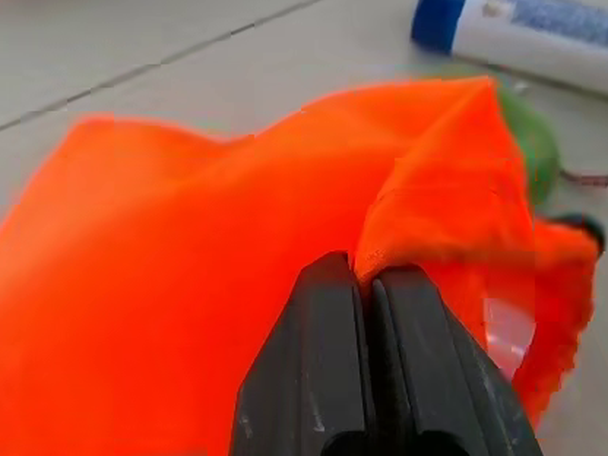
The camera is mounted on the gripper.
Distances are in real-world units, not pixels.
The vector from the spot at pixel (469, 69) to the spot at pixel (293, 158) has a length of 0.20 m.
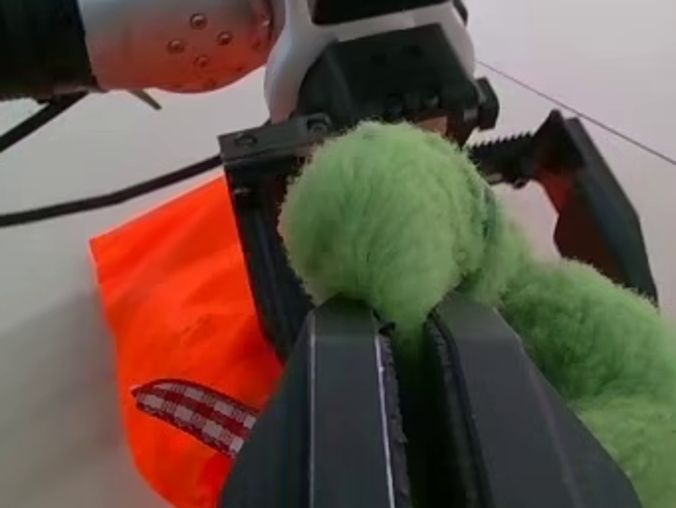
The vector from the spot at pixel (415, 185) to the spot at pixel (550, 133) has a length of 0.14 m.
